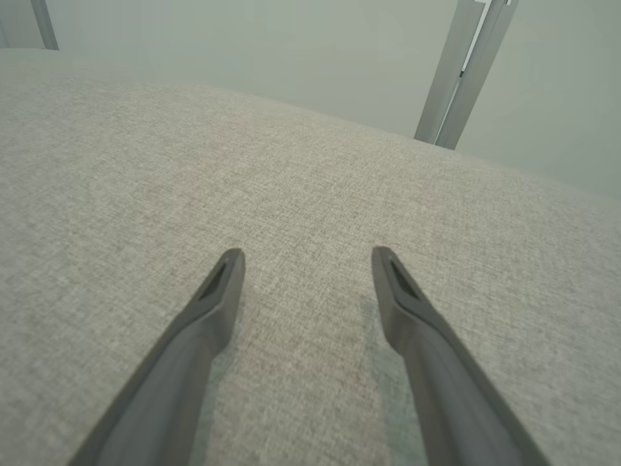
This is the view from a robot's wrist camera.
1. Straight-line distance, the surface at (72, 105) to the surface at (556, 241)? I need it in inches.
12.2
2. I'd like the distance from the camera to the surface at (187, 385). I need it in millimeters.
67
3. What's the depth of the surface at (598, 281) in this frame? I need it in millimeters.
140
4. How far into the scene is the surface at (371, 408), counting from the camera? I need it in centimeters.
8.8
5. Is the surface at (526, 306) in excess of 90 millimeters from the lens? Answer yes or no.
Yes.
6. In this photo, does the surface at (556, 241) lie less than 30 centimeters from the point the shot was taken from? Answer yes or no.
Yes.
